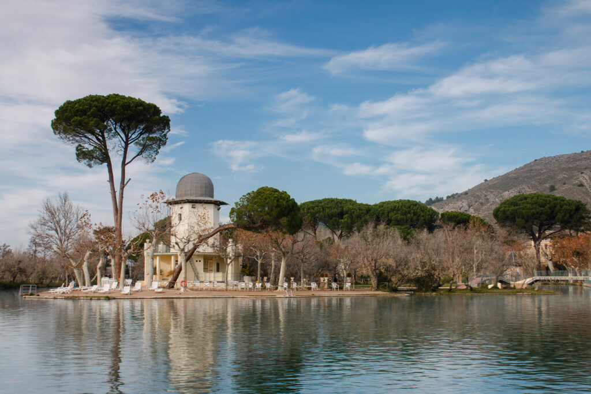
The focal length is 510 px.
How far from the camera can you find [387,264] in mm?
41969

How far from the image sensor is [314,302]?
31.5m

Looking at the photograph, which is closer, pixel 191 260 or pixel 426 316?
pixel 426 316

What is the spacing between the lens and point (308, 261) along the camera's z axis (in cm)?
4959

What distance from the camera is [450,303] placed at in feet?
101

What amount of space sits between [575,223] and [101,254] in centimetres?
6013

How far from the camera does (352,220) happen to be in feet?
222

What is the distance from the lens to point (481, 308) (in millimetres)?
26375

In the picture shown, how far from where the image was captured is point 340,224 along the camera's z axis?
67.9 metres

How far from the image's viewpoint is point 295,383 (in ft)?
33.0

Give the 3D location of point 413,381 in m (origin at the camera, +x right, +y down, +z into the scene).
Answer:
(2.40, 3.73, 10.34)

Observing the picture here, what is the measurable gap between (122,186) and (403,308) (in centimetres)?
2844

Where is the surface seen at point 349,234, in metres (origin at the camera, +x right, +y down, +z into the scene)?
(7.10, 4.98, 67.06)

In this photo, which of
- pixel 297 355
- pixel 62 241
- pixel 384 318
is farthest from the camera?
pixel 62 241

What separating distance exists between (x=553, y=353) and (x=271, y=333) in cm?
825

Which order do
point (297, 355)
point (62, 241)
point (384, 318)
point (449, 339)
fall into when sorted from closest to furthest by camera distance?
point (297, 355) < point (449, 339) < point (384, 318) < point (62, 241)

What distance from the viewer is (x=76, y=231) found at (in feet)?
156

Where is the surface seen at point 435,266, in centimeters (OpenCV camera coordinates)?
(1132, 563, 4122)

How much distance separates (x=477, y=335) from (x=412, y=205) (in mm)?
54686

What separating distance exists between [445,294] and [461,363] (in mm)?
29878

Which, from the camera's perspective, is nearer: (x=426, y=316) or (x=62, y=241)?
(x=426, y=316)

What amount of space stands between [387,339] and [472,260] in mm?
37046

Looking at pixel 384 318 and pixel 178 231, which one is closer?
pixel 384 318
